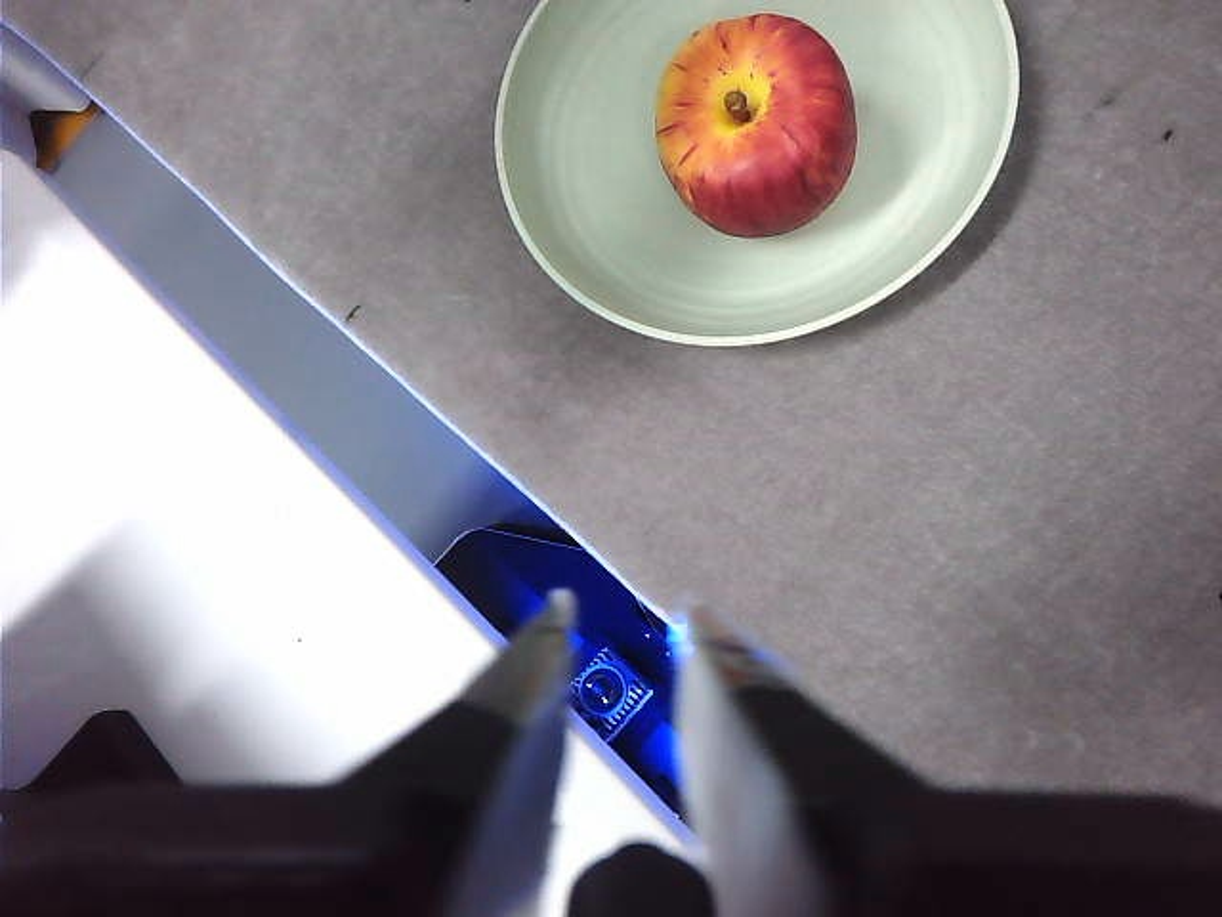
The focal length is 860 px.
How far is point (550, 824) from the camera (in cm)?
9.3
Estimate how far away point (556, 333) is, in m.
0.360
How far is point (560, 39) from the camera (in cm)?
38.0
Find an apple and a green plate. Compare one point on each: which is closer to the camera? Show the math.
Apple: at (757, 123), depth ≈ 28.7 cm
Green plate: at (600, 218), depth ≈ 36.6 cm
Depths: 28.7 < 36.6
Closer to the camera: apple
